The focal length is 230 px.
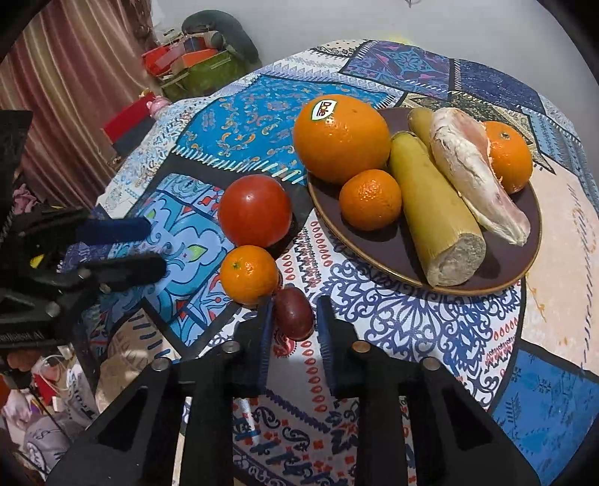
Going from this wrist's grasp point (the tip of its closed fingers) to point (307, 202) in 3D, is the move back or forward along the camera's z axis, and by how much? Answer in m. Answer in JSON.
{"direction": "forward", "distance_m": 0.039}

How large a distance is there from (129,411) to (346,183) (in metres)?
0.144

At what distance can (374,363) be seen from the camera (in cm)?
6.7

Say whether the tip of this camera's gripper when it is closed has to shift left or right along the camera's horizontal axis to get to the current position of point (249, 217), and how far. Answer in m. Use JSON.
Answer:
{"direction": "left", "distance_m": 0.025}

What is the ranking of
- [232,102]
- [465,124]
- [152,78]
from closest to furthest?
[465,124]
[232,102]
[152,78]

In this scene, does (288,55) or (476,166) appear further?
(288,55)

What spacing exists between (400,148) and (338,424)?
0.163 metres

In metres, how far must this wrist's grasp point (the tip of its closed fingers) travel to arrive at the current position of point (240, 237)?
0.052

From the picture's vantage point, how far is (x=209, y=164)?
0.233 m

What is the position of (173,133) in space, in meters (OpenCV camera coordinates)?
(-0.167, -0.161, 0.266)

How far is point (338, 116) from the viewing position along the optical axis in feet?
0.386

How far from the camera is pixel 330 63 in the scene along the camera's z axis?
339mm

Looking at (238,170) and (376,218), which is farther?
(238,170)

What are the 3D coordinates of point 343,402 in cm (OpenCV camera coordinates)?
(2.4, 7.4, 9.1)

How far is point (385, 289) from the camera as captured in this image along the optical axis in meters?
0.121

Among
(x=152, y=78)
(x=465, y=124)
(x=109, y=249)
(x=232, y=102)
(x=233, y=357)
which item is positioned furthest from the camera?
(x=152, y=78)

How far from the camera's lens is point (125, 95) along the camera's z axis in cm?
100.6

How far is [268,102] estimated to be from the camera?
0.269 metres

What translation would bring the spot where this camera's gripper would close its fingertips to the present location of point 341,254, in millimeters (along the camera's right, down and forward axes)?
(29, -33, 11)

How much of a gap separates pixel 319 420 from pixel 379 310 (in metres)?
0.065

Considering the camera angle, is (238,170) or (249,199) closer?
(249,199)

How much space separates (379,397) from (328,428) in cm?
5.4

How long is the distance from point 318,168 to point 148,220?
0.126 metres

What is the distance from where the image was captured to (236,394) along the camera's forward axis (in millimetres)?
64

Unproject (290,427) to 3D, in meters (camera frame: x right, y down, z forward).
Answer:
(-0.001, 0.088, 0.088)

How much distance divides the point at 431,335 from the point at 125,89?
1868 millimetres

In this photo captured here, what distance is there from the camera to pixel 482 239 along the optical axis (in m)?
0.076
